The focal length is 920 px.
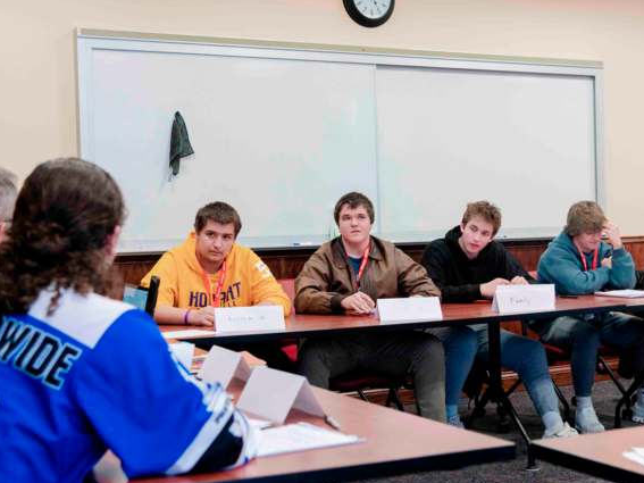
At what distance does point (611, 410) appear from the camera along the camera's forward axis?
509cm

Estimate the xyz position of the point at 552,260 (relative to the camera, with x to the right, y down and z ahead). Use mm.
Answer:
(1178, 99, 4635)

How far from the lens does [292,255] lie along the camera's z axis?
5.37 m

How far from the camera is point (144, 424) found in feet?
4.68

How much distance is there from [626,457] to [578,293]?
3170 millimetres

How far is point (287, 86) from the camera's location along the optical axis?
538cm

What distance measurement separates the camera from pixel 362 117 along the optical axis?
5.55 m

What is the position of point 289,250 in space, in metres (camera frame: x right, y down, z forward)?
(-0.19, 0.05, 5.36)

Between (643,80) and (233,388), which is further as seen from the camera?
(643,80)

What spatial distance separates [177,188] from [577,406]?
242 centimetres

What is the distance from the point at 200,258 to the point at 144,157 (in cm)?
114

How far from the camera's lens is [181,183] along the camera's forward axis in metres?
5.12

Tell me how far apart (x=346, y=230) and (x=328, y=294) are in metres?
0.34

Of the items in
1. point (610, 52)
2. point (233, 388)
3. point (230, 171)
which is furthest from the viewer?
point (610, 52)

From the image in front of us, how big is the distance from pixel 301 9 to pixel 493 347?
245 centimetres

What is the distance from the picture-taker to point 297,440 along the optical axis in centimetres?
166

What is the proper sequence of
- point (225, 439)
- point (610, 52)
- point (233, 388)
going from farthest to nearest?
point (610, 52) → point (233, 388) → point (225, 439)

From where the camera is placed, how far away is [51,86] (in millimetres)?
4881

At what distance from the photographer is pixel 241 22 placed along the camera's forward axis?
17.4 feet

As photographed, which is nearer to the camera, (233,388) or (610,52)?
(233,388)

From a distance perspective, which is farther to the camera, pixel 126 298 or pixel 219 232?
pixel 219 232

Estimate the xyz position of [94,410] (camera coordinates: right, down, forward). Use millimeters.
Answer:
(-346, 258, 1411)

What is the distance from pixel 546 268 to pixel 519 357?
0.65 meters
